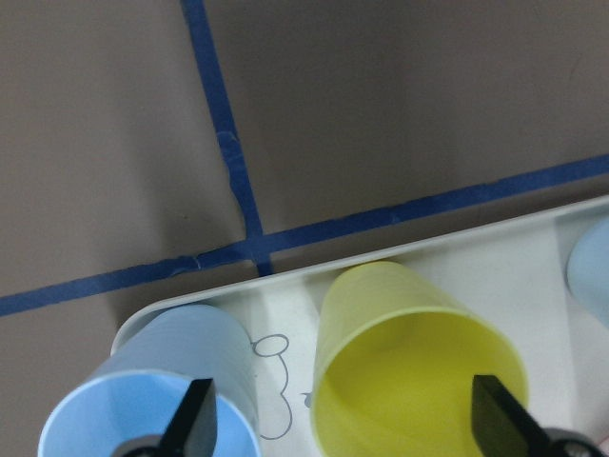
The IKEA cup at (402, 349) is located 69 mm from the end effector's fingertips.
